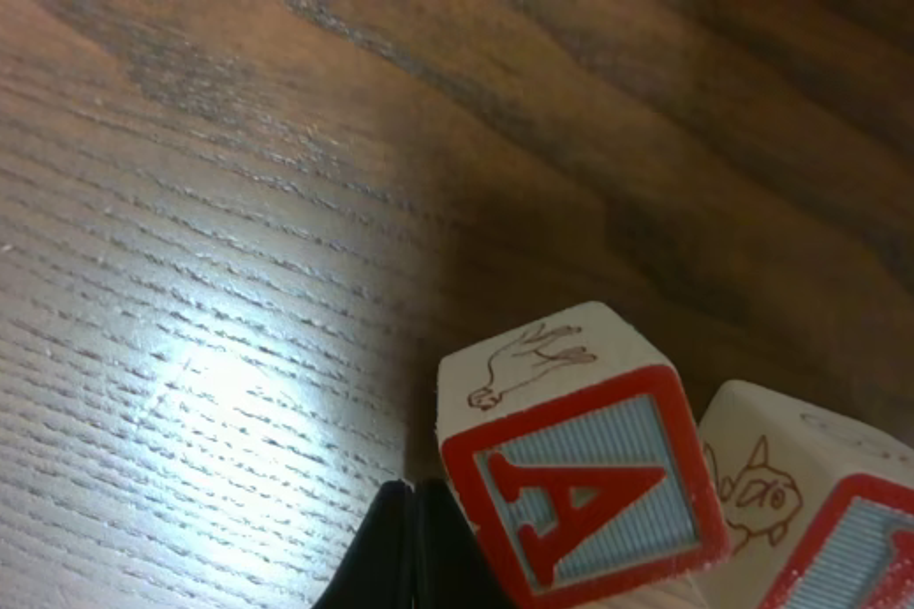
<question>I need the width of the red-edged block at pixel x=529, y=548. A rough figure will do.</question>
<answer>About 1 in</answer>
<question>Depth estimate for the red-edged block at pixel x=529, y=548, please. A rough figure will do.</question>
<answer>About 3 in</answer>
